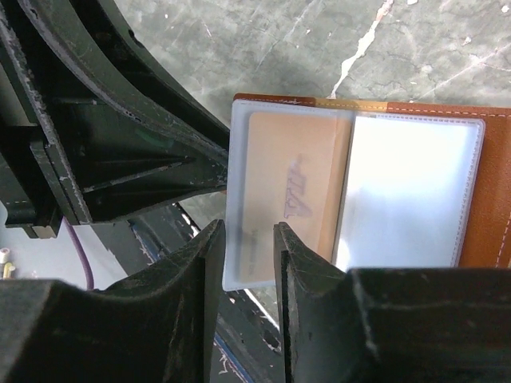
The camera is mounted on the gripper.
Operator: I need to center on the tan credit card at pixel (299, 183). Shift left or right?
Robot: Right!
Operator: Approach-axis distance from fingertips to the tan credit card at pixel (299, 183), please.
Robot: The tan credit card at pixel (299, 183) is 1.9 cm ahead.
